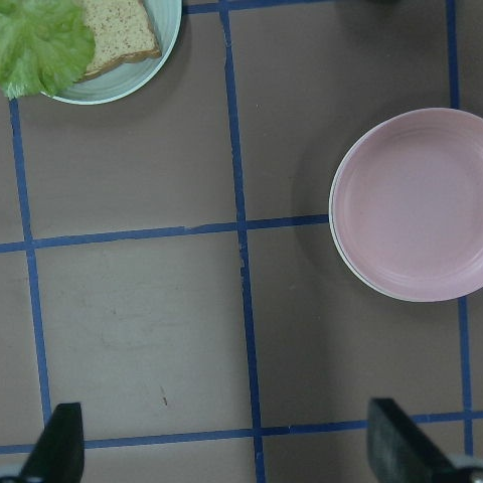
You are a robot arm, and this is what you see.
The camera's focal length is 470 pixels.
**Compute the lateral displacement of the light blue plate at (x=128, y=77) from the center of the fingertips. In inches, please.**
Looks like 3.1 inches to the left.

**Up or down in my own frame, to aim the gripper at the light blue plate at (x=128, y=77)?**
It's up in the gripper's frame.

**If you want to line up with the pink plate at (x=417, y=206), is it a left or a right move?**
Right, no doubt.

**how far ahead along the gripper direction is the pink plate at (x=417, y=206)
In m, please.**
Roughly 0.365 meters ahead of the tips.

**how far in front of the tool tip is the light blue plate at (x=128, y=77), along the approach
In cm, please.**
37.3 centimeters from the fingertips.

